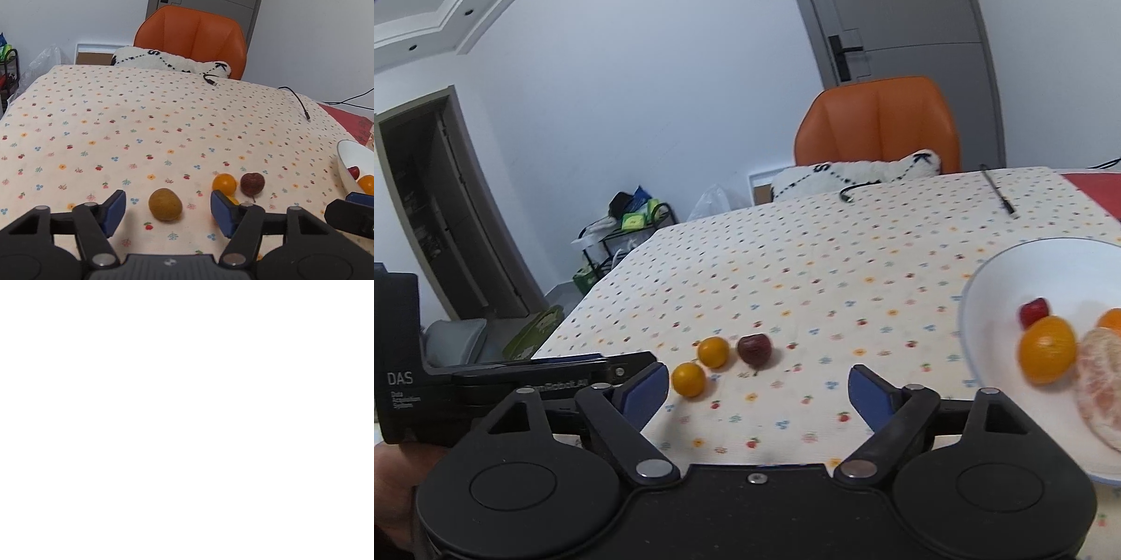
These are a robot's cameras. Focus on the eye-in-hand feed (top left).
1. Checking: how far is the cloth at (142, 121) from my camera right now? No need to be exact.
Estimated at 30 centimetres.
2. Please give distance of the fluffy pillow at (172, 61) from the orange chair at (193, 32). No need to be exact.
About 20 centimetres.
